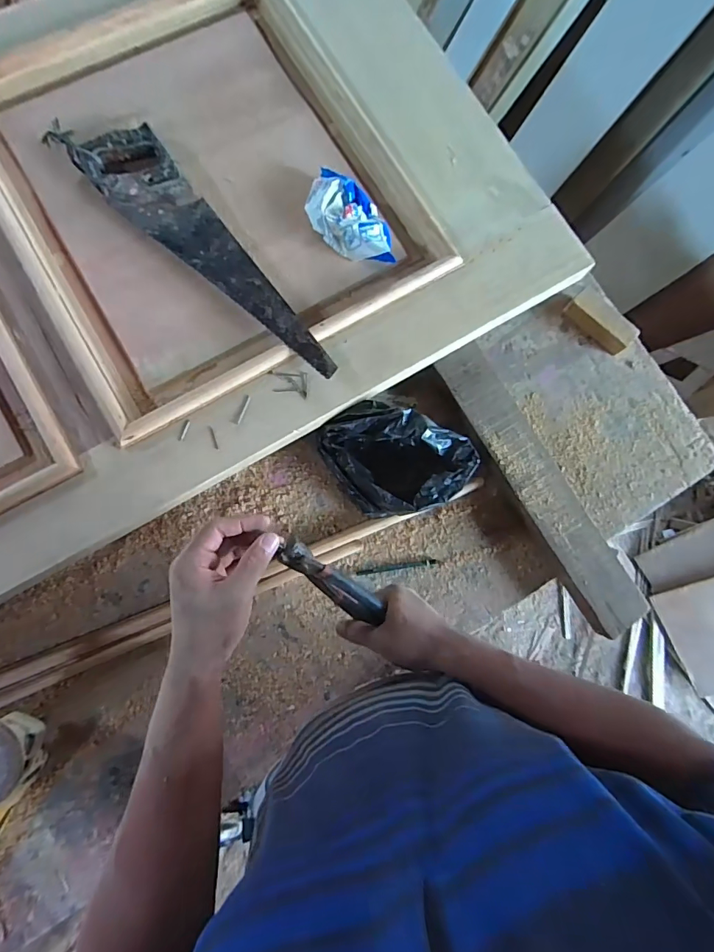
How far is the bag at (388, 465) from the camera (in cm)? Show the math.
Opposite edges: (321, 457), (480, 457)
Physical size ~ 21.7 cm
Apparent size = 480 - 321 = 159 px
Focal length ~ 450 px
Depth = focal length * physical size / apparent size = 450 * 21.7 / 159 = 61.4 cm
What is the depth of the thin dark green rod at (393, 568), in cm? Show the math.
Opposite edges: (355, 573), (439, 560)
Physical size ~ 12.1 cm
Apparent size = sqrt((439 - 355)**2 + (573 - 560)**2) = 85 px
Depth = focal length * physical size / apparent size = 450 * 12.1 / 85 = 64.1 cm
